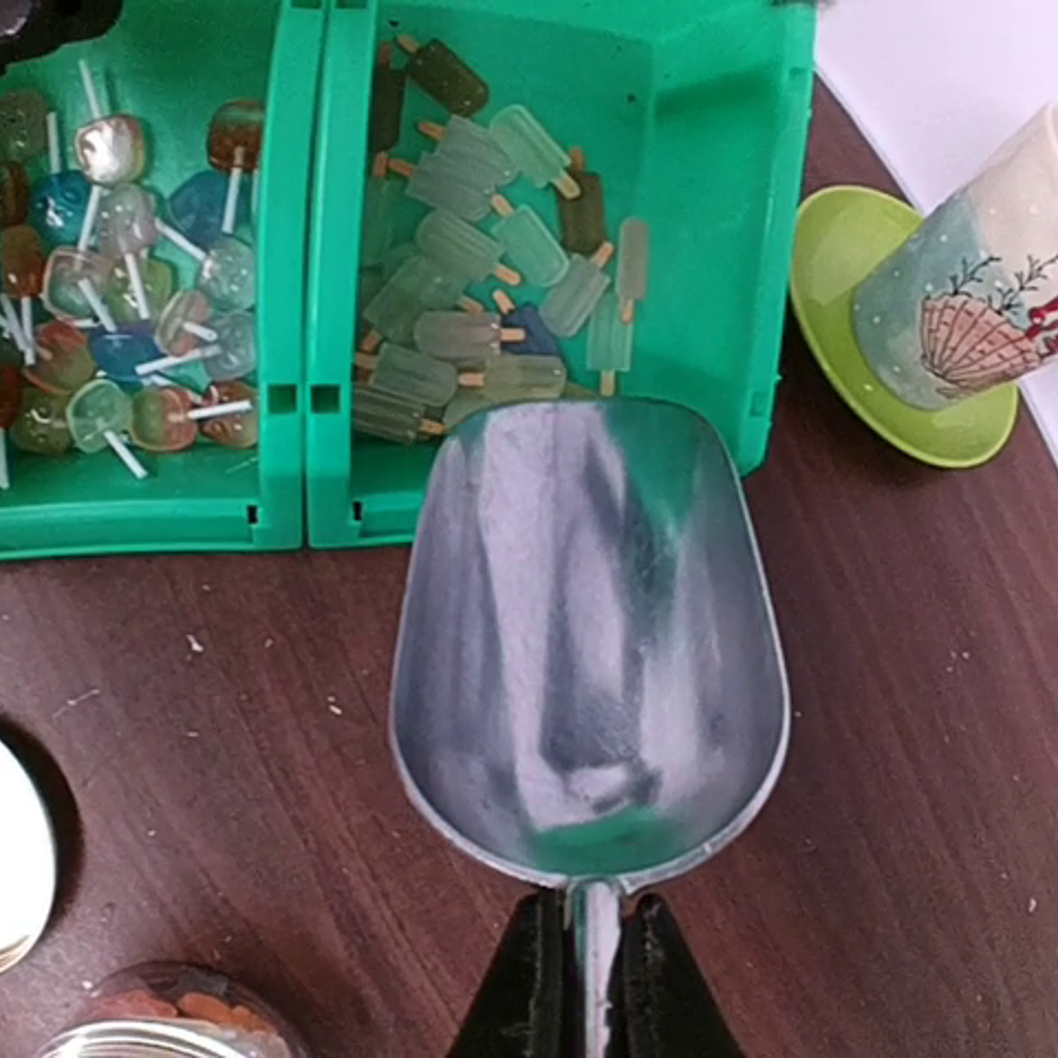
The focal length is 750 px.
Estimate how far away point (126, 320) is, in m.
0.19
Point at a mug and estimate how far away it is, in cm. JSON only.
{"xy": [1052, 258], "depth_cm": 21.6}
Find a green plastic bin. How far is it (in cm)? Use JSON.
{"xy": [177, 60], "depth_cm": 16.6}
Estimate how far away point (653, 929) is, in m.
0.08
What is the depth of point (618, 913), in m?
0.08
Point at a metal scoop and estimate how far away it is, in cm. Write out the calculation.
Location: (587, 715)
Edge pixels: (393, 729), (787, 729)
Span in the image = 787 - 393 = 394 px
True span ≈ 5.4 cm
Depth = focal length * true span / span in the image = 750 * 5.4 / 394 = 10.3 cm
